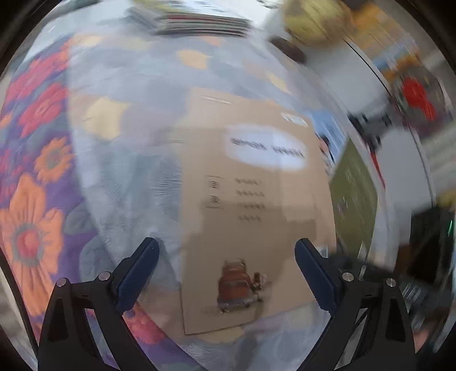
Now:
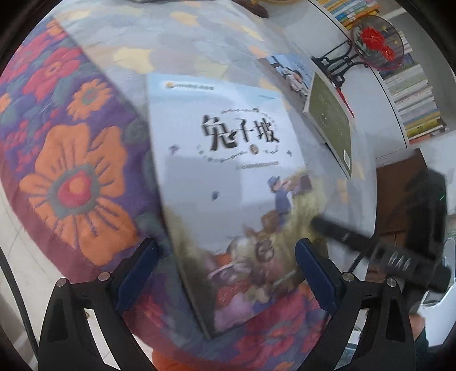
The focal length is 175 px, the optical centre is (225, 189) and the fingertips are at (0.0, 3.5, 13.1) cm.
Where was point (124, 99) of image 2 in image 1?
[76, 177]
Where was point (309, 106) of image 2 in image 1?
[329, 188]
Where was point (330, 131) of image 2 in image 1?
[347, 224]
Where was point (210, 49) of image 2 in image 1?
[203, 103]
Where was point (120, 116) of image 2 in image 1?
[68, 197]
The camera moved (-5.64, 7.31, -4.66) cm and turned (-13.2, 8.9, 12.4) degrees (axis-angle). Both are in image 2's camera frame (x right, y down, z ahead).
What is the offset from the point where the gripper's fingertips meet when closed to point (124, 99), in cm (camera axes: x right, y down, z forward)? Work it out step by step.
Same point in image 1: (76, 177)
Lens distortion: too large to triangulate
Estimated depth ≈ 11.9 cm
Right of the camera ≈ -8.8 cm
Down from the camera ≈ -7.8 cm
From the fingertips = (right, down, depth) − fingertips = (-8.8, -7.8, 11.9) − (0.0, 3.5, 13.1) = (-8.8, -11.3, -1.2) cm
Between the fingers? no
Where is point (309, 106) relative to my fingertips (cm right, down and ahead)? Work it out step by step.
Same point in image 1: (329, 188)
Lens distortion: too large to triangulate
Estimated depth ≈ 24.4 cm
Right of the camera ≈ 13.9 cm
Down from the camera ≈ -13.8 cm
From the fingertips = (right, down, depth) − fingertips = (13.9, -13.8, 24.4) − (0.0, 3.5, 13.1) = (13.9, -17.3, 11.3) cm
Between the fingers? no
